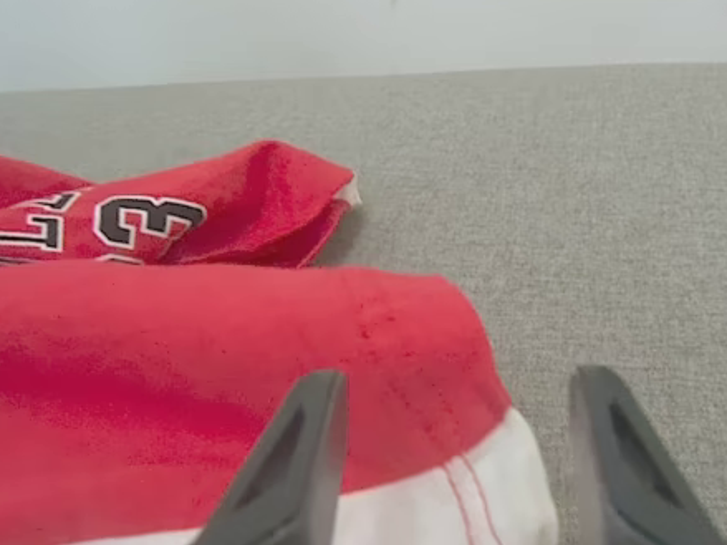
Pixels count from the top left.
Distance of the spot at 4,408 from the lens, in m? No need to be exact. ~0.20 m
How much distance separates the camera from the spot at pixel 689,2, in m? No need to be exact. ~0.54 m
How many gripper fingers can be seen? Two gripper fingers can be seen.
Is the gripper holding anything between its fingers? No, the gripper's fingers are open and nothing is clamped between them.
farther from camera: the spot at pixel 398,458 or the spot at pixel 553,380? The spot at pixel 553,380
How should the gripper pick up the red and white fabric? Pinch a fold or edge of the soft fabric gently between the fingers and lift slowly so it doesn't slip.
